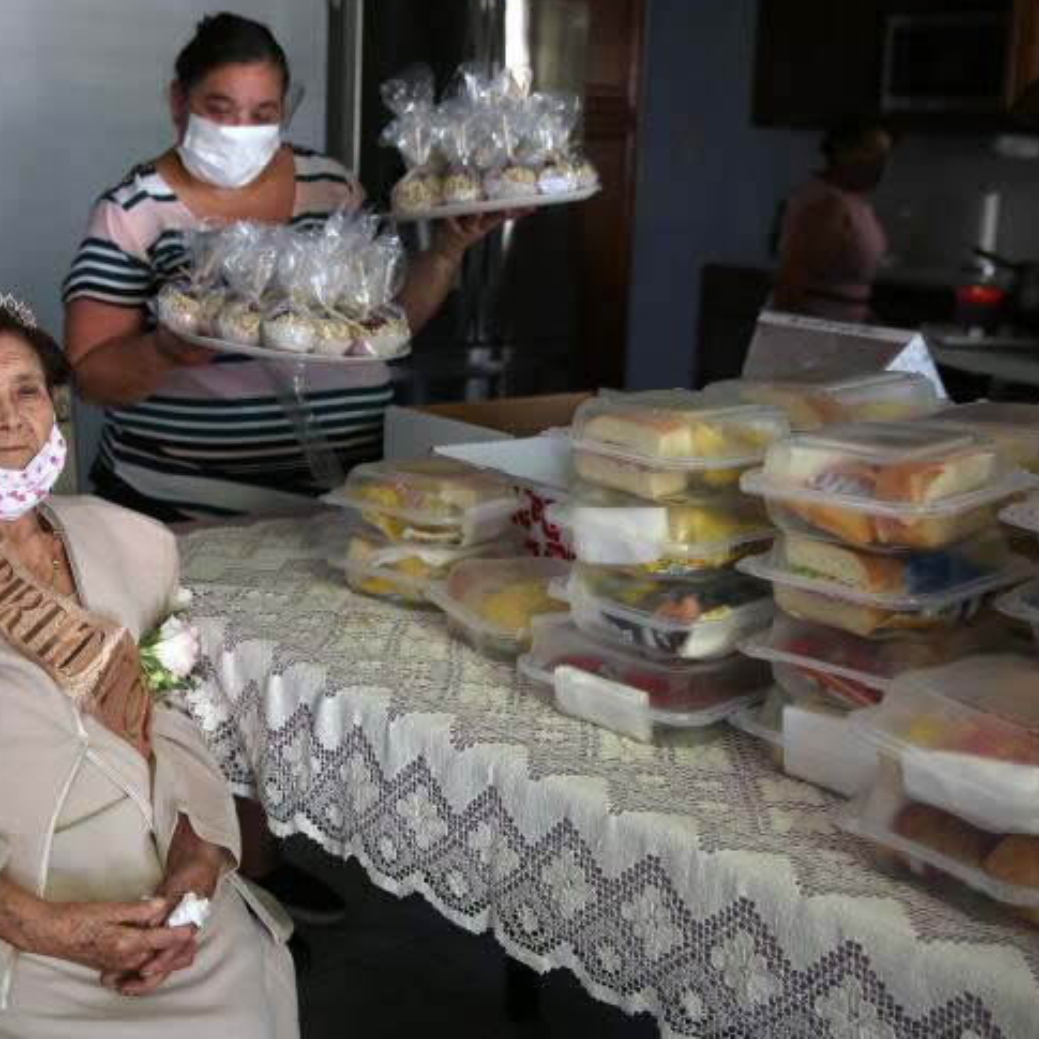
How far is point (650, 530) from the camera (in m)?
1.347
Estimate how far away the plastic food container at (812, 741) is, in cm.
123.1
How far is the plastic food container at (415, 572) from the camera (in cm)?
166.9
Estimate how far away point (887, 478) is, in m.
1.218
